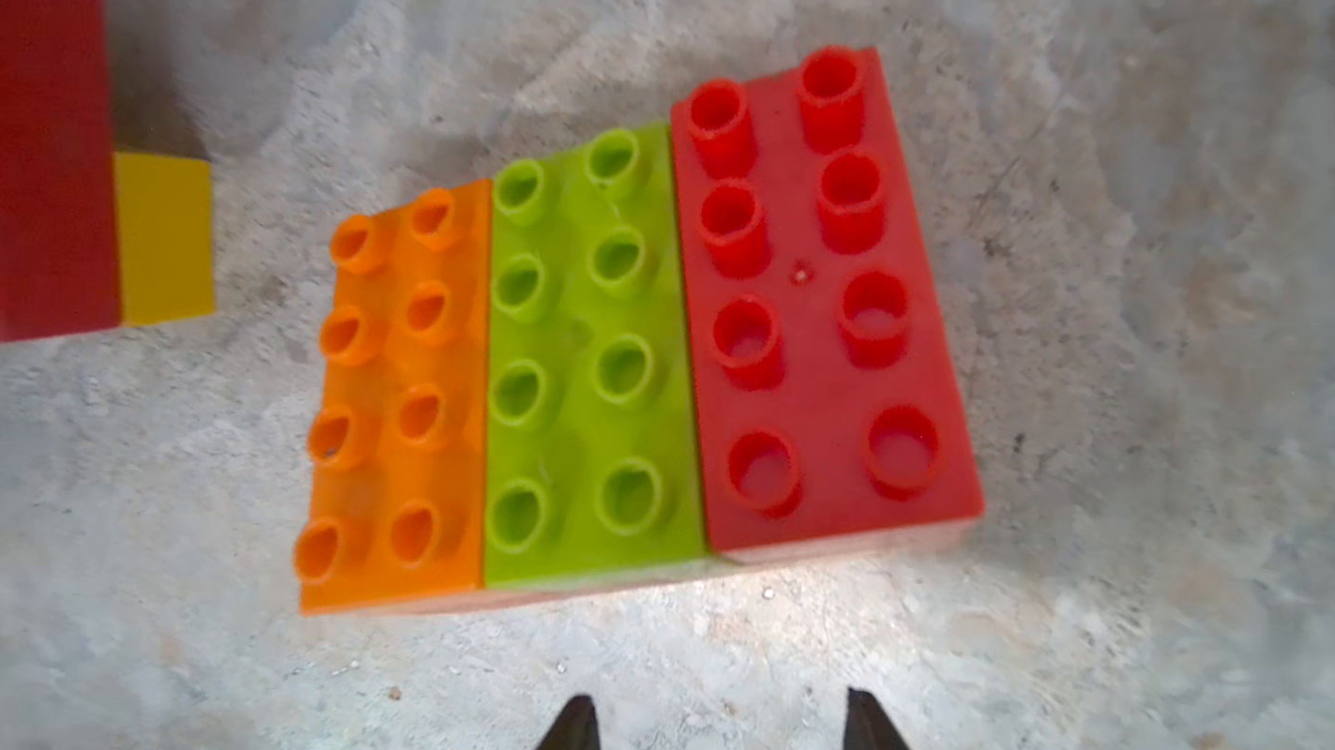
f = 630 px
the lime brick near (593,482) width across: 29 millimeters.
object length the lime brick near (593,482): 60 millimeters.
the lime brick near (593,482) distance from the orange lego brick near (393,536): 31 millimeters.
